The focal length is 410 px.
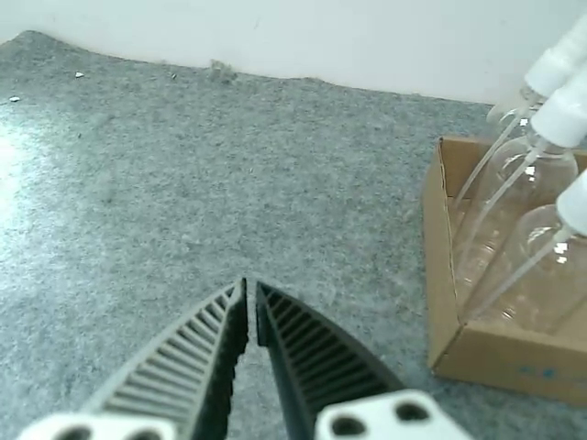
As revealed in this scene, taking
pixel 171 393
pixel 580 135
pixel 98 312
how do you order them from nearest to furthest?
pixel 171 393
pixel 580 135
pixel 98 312

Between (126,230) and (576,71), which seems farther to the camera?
(126,230)

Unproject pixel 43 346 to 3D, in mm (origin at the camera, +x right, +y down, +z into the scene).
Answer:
(-151, 75, 251)

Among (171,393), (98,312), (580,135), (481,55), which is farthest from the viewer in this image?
(481,55)

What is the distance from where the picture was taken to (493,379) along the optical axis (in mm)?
241

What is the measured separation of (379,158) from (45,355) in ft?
0.99

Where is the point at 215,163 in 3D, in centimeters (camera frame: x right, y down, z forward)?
(-6.9, -5.4, 37.4)

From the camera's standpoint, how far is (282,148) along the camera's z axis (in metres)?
0.39

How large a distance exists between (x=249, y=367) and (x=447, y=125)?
0.32 metres

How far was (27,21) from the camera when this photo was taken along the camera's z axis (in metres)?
0.55

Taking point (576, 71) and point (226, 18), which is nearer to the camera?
point (576, 71)

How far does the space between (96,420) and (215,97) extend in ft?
1.36

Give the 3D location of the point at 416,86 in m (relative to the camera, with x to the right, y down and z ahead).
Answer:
(0.147, -0.162, 0.491)

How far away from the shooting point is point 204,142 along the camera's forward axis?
0.39m

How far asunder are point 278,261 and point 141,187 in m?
0.14

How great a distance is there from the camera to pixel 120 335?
25.9cm

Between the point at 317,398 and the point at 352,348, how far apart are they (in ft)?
0.05

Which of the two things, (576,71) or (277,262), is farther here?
(277,262)

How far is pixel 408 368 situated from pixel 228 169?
219 mm

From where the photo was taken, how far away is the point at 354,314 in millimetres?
281

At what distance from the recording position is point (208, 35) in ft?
1.67

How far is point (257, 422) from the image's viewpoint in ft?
0.74

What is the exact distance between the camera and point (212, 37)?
20.02 inches
